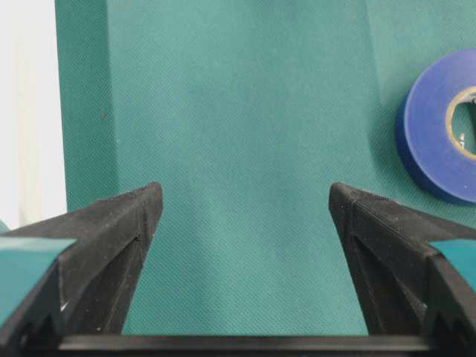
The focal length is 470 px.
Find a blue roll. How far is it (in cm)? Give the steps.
Pixel: (439, 163)
Opposite edges: (435, 62), (435, 195)
Apparent size = 195 − 62 = 133 px
Physical size ≈ 6.3 cm
Depth = focal length × physical size / apparent size = 470 × 6.3 / 133 = 22.3 cm
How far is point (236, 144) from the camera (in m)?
0.243
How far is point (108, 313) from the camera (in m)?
0.127
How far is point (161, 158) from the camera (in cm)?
24.4
